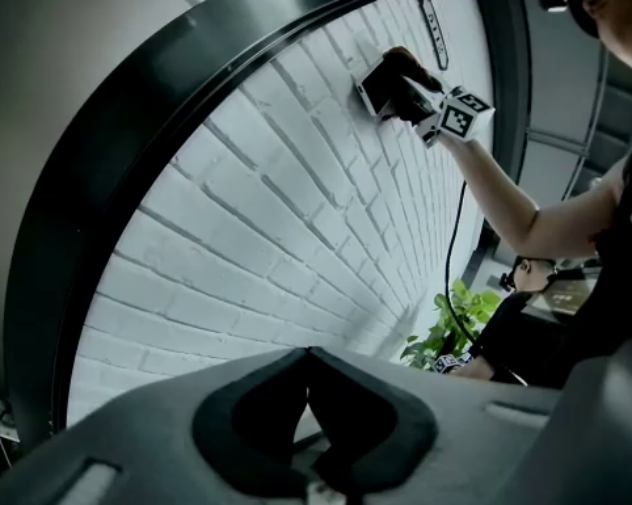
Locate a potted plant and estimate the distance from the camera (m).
[475, 306], 1.119 meters
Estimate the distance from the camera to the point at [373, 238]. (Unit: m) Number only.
0.530
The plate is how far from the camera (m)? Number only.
plate not found
